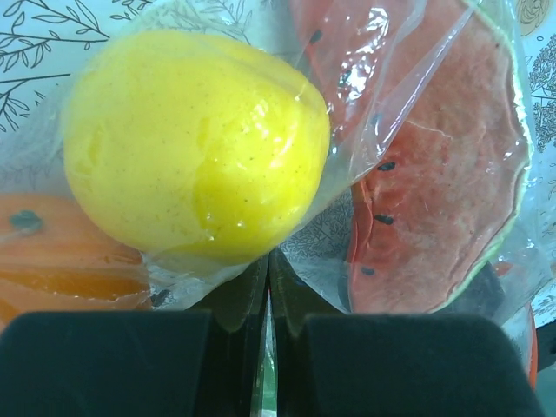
Estimate the distance from the camera to the spot at (x=279, y=311). Somewhere near 7.9 centimetres.
Is the yellow ball at (x=195, y=143) at less than 20 centimetres from the camera? Write 1 for yes and 0 for no. 1
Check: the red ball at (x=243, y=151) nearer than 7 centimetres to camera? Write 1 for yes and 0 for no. I can't see the red ball here.
